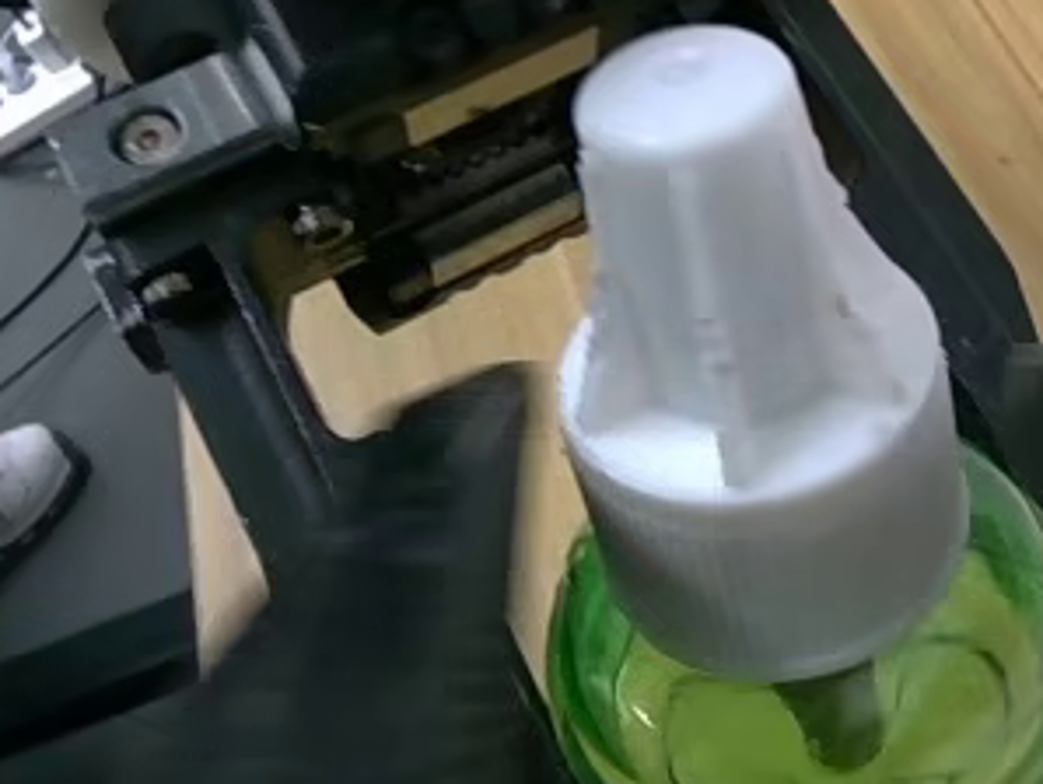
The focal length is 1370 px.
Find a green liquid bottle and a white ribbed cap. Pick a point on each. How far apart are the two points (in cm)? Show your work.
Green liquid bottle: at (820, 684), depth: about 9.4 cm
White ribbed cap: at (757, 421), depth: about 8.2 cm
Offset in the image plane: about 2.0 cm
Depth offset = 9.4 - 8.2 = 1.2 cm
Total distance = sqrt(offset in the image plane^2 + depth offset^2) = sqrt(2.0^2 + 1.2^2) = 2.3 cm
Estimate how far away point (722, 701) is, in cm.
9.7
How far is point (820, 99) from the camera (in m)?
0.138
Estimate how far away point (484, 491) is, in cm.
8.4
